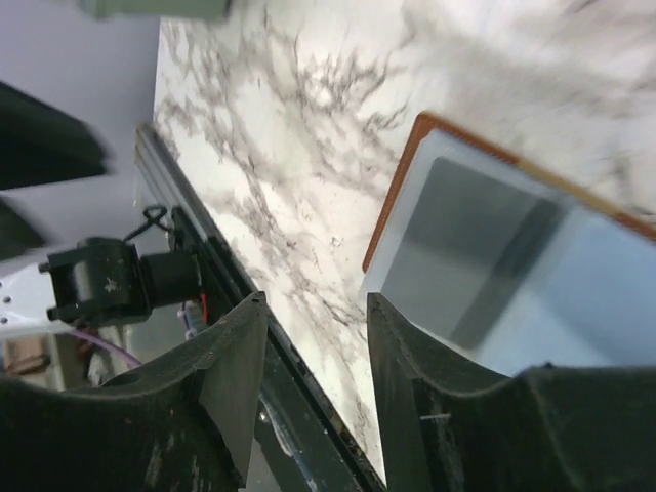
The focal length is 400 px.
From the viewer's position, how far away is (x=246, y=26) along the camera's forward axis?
337mm

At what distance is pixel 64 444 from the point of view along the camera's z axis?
0.04 meters

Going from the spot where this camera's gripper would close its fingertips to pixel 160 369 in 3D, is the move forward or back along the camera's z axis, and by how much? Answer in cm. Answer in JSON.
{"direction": "back", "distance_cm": 7.0}

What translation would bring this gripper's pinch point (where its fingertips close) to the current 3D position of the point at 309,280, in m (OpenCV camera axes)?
(-0.012, 0.005, 0.166)

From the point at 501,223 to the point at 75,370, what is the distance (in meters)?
2.65

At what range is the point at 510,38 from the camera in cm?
17.0

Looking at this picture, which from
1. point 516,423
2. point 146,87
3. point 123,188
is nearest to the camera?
point 516,423

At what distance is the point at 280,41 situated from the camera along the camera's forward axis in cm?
30.1

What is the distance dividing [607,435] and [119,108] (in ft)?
2.26

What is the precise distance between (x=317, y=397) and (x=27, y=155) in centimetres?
27.3

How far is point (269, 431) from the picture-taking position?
0.40 m

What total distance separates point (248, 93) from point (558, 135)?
0.27 m

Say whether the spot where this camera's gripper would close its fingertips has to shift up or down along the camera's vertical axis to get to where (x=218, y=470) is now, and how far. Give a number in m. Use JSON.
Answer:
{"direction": "down", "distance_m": 0.030}

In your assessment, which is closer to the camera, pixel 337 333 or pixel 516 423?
pixel 516 423

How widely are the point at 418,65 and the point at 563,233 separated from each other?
0.372 ft

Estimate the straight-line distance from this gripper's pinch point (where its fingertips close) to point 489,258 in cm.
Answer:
8.3

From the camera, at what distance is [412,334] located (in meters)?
0.10

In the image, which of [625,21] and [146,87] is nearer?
[625,21]

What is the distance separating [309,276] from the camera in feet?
1.03

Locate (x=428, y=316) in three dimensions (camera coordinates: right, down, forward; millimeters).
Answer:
(51, 35, 209)

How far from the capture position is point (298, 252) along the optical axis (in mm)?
322

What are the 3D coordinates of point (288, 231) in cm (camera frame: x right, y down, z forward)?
(-3.5, -1.5, 32.8)

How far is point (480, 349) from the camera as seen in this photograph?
0.627 ft

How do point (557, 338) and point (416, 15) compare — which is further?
point (416, 15)

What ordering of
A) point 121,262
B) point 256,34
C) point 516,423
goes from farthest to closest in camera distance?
point 121,262, point 256,34, point 516,423

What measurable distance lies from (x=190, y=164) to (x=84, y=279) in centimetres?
17.8

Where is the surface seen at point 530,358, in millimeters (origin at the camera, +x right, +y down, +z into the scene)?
(85, 47, 171)
